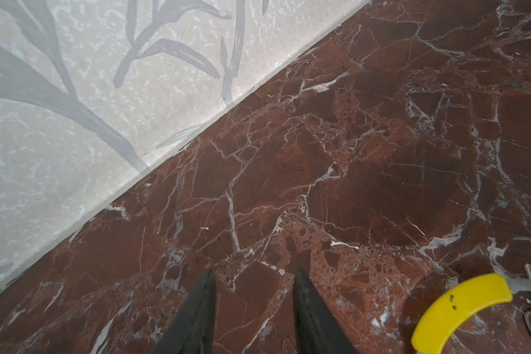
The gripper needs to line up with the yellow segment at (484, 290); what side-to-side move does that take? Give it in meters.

right by 0.175

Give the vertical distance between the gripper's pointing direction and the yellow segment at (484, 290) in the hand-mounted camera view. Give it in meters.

down by 0.074

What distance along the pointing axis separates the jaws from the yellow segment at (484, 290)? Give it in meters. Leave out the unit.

0.044

